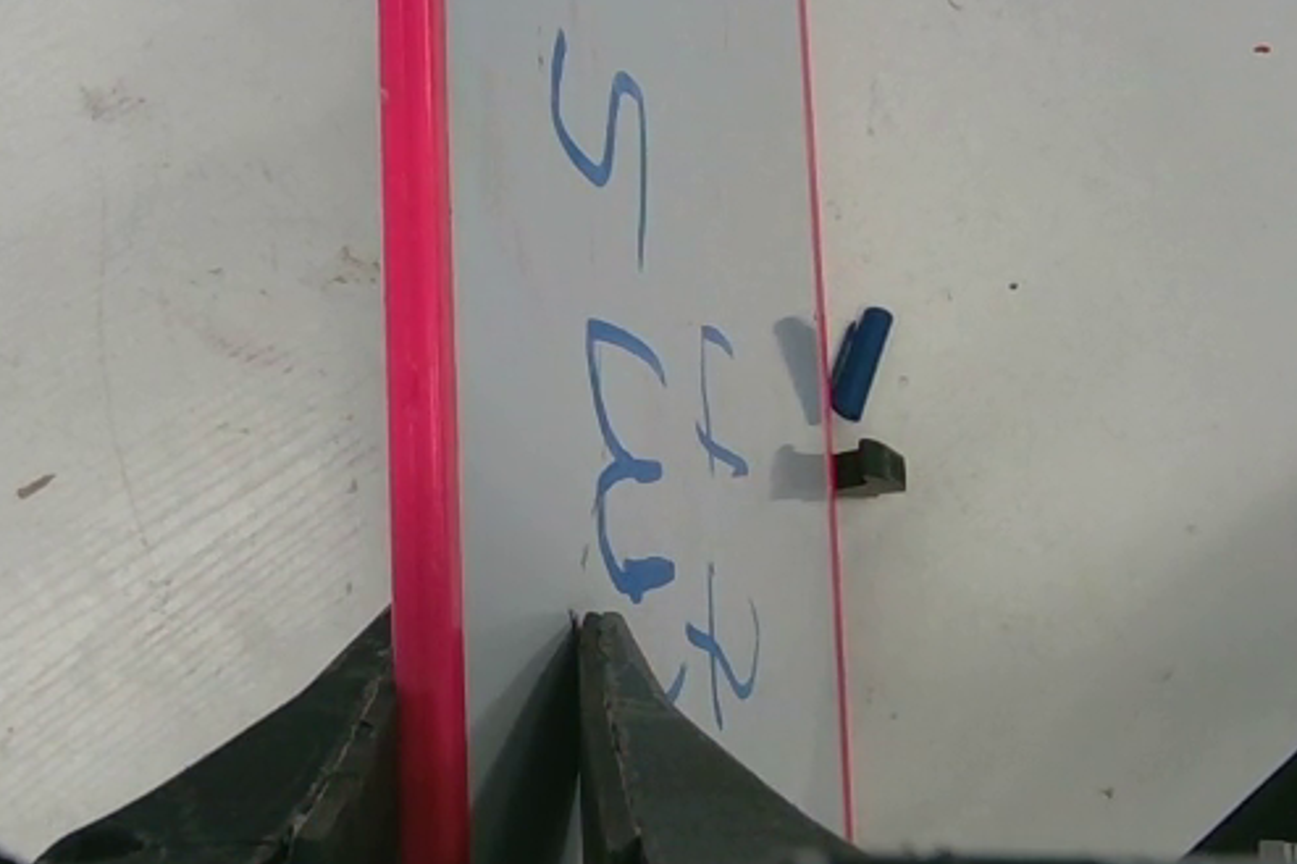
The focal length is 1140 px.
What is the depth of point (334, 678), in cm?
11.5
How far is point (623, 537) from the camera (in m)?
0.173
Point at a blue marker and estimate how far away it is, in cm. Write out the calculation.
Position in the image: (870, 332)
Opposite edges: (839, 414), (875, 307)
Apparent size = √((875 - 839)² + (414 - 307)²) = 113 px
True size ≈ 4.2 cm
Distance = focal length · true size / apparent size = 1140 · 4.2 / 113 = 42.4 cm
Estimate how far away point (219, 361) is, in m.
0.373
